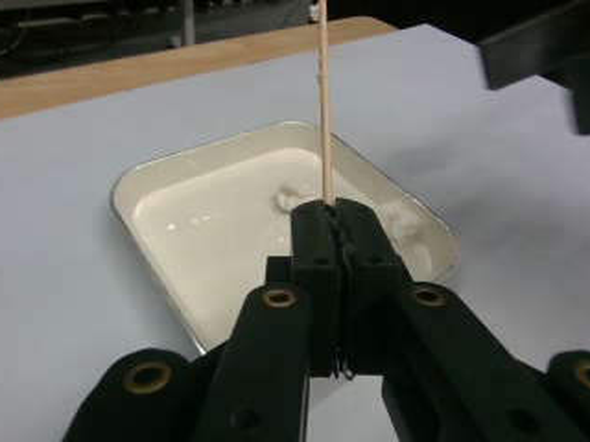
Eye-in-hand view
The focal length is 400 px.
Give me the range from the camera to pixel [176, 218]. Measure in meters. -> About 0.23 meters
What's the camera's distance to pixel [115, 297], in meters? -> About 0.19 meters
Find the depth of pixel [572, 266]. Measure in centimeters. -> About 24 centimeters
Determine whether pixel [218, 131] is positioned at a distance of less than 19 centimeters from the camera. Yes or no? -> No
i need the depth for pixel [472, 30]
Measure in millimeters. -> About 881 millimeters
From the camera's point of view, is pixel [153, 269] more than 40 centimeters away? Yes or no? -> No
